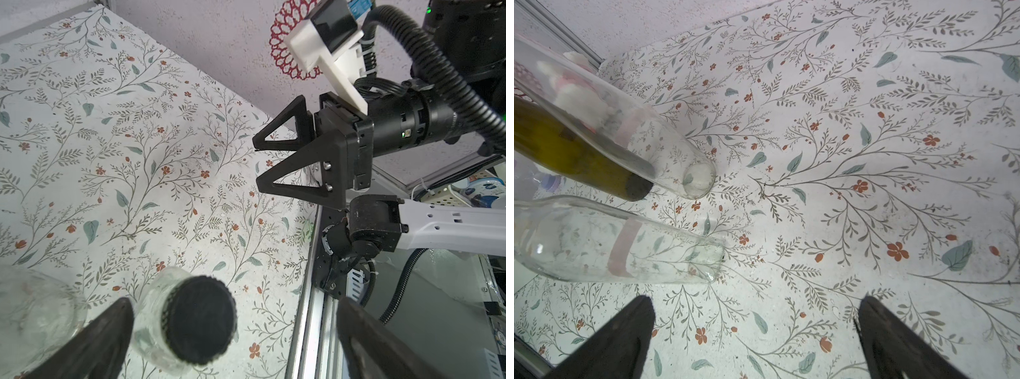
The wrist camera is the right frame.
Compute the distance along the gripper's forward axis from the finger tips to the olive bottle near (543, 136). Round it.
Projected onto the approach axis, the distance from the fingertips to the olive bottle near (543, 136) comes to 22cm.
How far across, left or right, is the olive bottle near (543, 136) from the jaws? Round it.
Compared with the fingertips, the olive bottle near (543, 136) sits off to the side by 28cm left.
